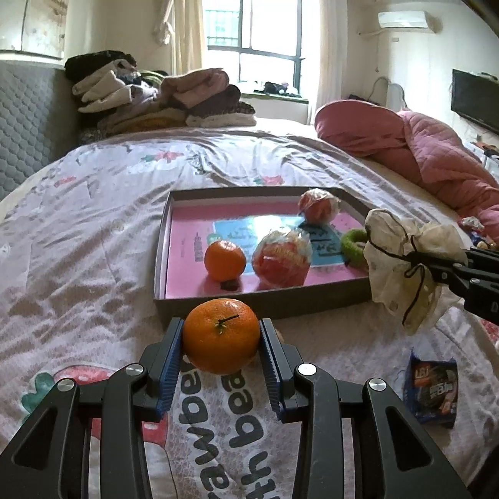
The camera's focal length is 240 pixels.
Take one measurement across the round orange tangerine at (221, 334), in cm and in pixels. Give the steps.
Actual size ≈ 3.7 cm
Edge pixels: (221, 298), (221, 375)
Size in pixels = 375 - 298 = 77 px
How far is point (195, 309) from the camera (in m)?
0.115
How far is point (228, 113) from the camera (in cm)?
108.7
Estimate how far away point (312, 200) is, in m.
0.286
